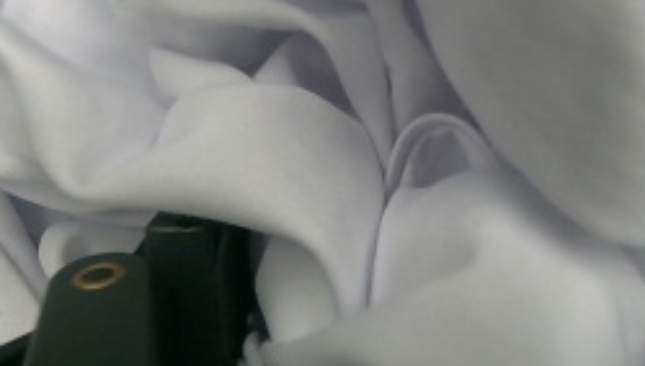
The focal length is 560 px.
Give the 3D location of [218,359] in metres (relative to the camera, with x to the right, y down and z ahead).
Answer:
(-0.015, 0.025, 0.083)

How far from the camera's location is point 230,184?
3.27 inches

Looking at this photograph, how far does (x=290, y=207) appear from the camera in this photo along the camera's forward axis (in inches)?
3.28

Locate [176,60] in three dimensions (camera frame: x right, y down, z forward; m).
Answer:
(-0.026, -0.022, 0.100)

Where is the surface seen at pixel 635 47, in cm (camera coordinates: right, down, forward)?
(3.5, -1.5, 6.0)

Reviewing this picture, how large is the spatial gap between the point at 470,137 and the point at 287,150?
0.027 m

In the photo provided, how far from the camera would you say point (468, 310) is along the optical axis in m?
0.067

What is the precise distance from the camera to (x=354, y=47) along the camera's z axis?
0.087 metres

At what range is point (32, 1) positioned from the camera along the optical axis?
11.1 centimetres

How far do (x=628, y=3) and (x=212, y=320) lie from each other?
67 mm

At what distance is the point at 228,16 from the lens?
92 mm

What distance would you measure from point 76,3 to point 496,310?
0.312 ft

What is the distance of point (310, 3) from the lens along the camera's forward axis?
0.088m

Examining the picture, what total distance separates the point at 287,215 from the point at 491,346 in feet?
0.110

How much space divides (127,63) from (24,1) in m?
0.027

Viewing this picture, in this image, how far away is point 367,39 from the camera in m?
0.087

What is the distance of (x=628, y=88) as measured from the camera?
0.203ft

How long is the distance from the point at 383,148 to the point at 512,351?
0.122 feet
